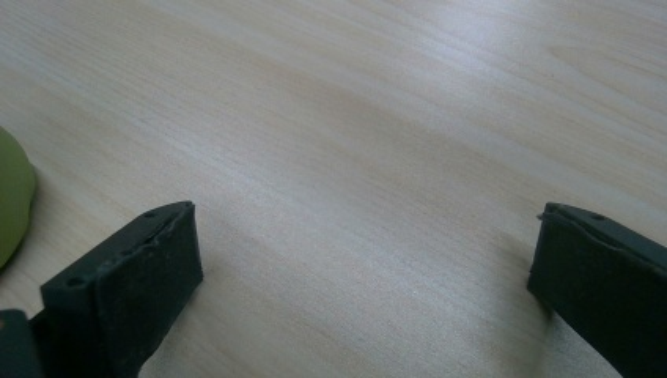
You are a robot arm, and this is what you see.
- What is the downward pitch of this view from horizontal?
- 64 deg
